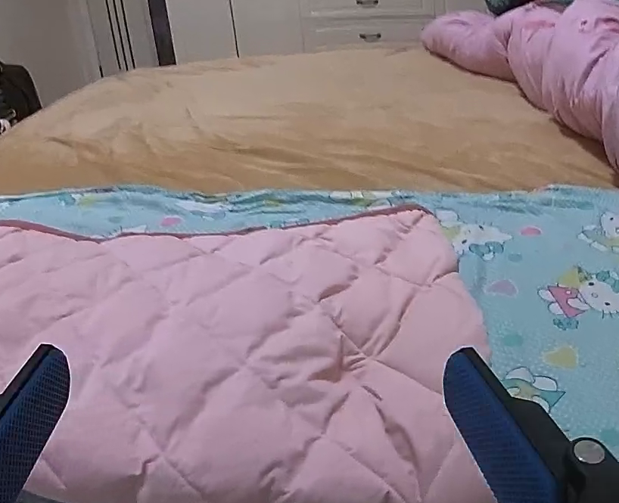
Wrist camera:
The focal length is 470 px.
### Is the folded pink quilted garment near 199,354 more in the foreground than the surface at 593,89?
yes

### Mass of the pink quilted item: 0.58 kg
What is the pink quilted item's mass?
0.58 kg

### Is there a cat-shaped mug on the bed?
No, there's no mug.

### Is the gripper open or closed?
The gripper is open, with its two fingers wide apart.

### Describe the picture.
A gripper's two blue-padded fingers are over a pink quilted item on a light blue cartoon-print sheet, with a tan bed cover, a bunched pink quilt and white cabinets behind.

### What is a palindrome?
A palindrome is a word or phrase that reads the same forwards and backwards.

